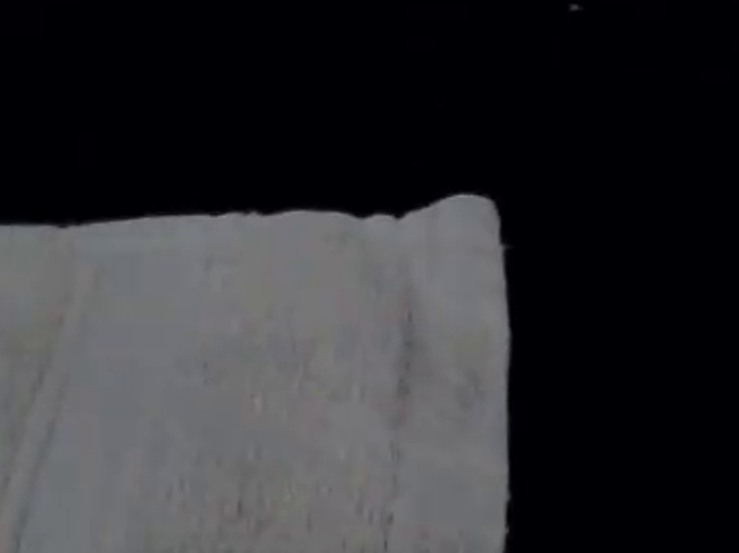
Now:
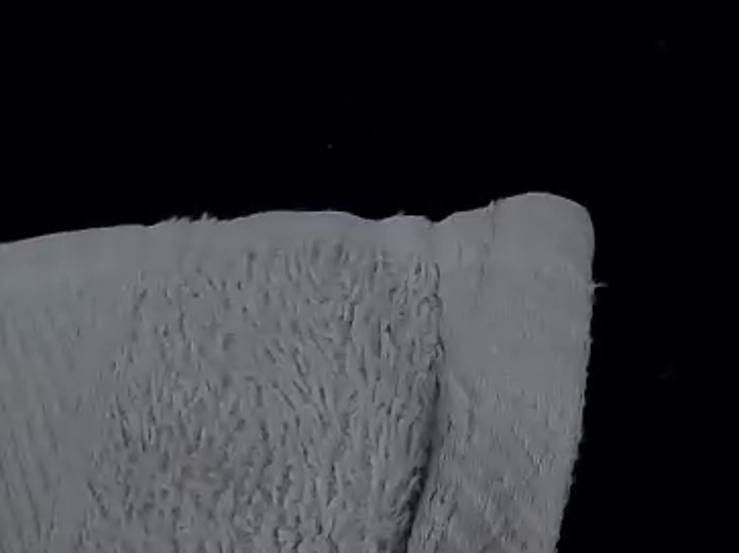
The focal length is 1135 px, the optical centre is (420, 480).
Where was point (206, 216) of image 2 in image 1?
[254, 213]
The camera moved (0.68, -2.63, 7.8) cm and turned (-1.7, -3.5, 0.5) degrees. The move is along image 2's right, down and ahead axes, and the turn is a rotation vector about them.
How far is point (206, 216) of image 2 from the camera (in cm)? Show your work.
Match in image 1: (254, 213)
Lens distortion: too large to triangulate
Estimated depth ≈ 14.9 cm
